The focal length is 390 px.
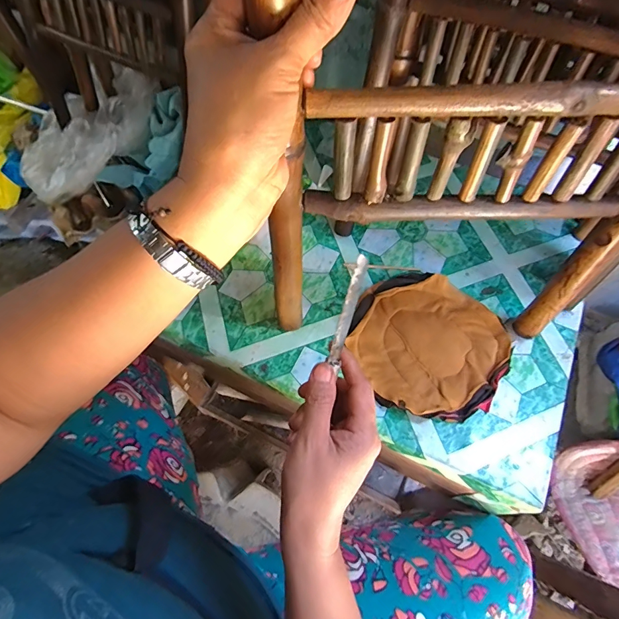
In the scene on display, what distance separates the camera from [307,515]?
264 mm

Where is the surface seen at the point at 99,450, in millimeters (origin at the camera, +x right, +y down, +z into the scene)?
(-249, 167, 467)

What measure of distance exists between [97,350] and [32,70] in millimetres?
867

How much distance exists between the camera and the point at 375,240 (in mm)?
509

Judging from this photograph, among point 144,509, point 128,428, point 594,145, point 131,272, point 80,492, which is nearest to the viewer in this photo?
point 131,272

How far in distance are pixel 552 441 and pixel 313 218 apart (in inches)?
14.53

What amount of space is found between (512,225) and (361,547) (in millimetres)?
442

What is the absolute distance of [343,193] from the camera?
0.288m

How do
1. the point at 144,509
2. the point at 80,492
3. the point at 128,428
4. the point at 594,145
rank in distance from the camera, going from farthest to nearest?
the point at 128,428 → the point at 80,492 → the point at 144,509 → the point at 594,145

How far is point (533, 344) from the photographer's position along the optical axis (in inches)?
17.55

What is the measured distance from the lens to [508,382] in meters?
0.424

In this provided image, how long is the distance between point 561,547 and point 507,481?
2.251 feet

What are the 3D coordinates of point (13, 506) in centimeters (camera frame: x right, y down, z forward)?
(-31.7, 21.0, 42.3)

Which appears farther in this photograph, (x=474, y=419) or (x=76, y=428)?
(x=76, y=428)

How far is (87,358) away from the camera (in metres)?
0.249

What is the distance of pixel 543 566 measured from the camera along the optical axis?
676 millimetres

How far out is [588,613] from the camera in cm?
57.4

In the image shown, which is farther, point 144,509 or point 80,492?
point 80,492

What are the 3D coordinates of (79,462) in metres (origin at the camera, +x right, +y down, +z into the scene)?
(-0.266, 0.177, 0.457)

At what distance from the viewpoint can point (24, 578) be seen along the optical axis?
22.2cm

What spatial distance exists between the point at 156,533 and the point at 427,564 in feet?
0.907

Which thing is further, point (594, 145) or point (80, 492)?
point (80, 492)

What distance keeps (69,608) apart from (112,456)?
26.3 cm
